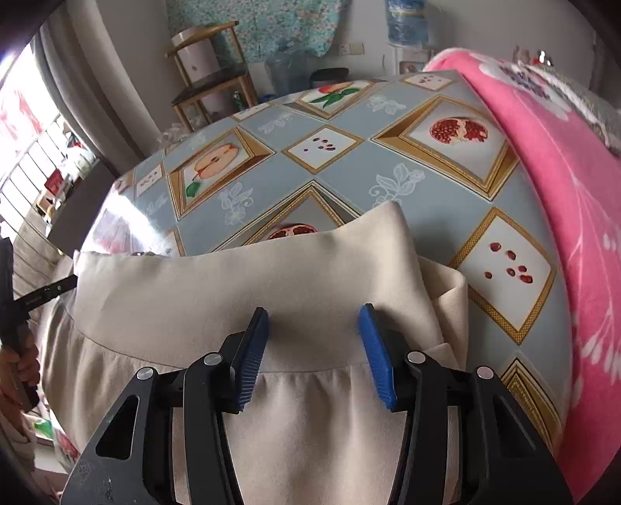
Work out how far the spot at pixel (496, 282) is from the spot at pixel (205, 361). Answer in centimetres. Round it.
Around 16 centimetres
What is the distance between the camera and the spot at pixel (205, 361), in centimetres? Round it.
Around 7 centimetres
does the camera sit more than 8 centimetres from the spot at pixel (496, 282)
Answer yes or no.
Yes
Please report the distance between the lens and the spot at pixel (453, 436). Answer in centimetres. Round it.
Around 7 centimetres
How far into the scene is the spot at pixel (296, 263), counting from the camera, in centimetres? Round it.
Around 14 centimetres
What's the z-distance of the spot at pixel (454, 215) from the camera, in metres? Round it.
Around 0.15 metres
